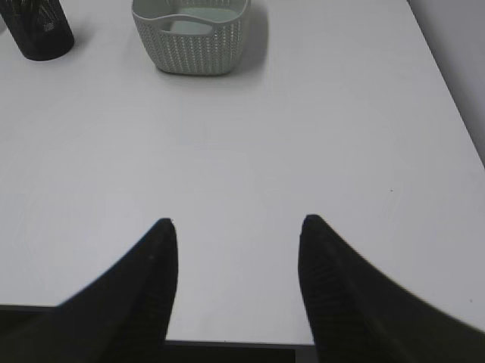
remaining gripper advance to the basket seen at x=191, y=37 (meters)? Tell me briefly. 0.392 metres or so.
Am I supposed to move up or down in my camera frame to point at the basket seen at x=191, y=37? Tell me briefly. I'd say up.
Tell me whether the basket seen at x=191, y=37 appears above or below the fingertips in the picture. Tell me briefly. The basket seen at x=191, y=37 appears above the fingertips in the picture.
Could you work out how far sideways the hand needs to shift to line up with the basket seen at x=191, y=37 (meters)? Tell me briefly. 0.054 metres left.
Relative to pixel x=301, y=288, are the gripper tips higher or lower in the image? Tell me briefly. The gripper tips are higher in the image.
